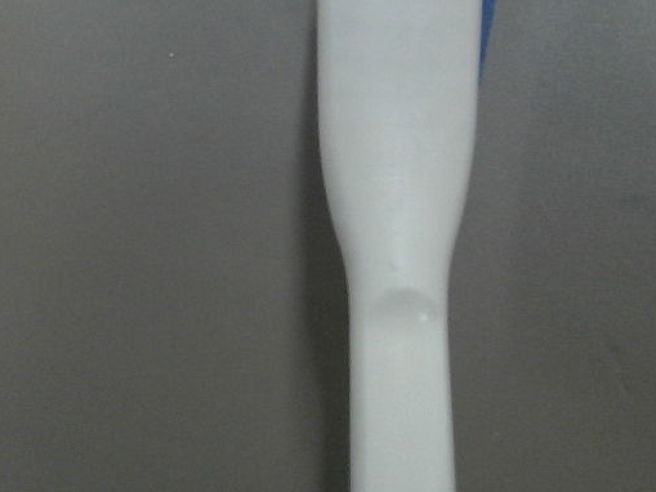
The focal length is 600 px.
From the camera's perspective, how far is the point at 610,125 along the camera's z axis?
0.227m

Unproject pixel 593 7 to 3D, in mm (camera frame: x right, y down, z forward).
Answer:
(104, -93, 228)

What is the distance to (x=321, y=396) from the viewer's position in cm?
25.2

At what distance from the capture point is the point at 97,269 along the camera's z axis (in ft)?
0.901

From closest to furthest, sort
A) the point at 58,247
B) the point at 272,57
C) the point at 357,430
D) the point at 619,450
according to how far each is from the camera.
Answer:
1. the point at 357,430
2. the point at 619,450
3. the point at 272,57
4. the point at 58,247

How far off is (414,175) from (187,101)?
143mm

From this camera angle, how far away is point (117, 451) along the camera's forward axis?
0.893ft

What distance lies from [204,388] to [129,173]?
4.01 inches

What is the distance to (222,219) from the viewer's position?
0.261 metres

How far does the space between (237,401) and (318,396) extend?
3.6 cm

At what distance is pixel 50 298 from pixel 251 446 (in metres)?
0.116

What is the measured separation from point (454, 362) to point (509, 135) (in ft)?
0.309

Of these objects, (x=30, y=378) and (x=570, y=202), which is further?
(x=30, y=378)

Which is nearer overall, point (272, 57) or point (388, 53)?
point (388, 53)

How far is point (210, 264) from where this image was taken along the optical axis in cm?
26.3

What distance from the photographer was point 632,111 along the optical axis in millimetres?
226

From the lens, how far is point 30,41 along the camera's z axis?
281mm

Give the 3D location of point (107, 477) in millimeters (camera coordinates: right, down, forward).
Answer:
(-99, 104, 273)

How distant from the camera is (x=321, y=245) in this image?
25.2cm

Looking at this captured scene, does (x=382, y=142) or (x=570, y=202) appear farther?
(x=570, y=202)

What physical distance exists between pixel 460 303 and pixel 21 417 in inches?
8.23

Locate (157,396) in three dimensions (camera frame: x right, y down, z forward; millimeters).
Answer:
(-75, 67, 268)

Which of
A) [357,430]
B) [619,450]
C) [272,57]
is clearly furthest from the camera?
[272,57]
